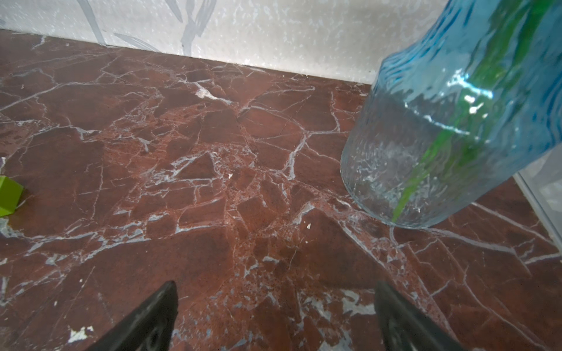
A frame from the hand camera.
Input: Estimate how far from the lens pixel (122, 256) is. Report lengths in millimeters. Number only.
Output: 177
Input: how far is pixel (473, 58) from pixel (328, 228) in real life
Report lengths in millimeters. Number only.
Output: 154
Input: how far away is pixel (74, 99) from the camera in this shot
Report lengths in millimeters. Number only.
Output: 298
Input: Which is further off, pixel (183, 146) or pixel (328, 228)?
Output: pixel (183, 146)
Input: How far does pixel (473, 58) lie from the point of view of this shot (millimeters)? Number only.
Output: 113
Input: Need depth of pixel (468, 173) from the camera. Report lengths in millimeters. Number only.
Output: 135
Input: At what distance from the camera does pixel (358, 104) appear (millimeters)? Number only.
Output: 323
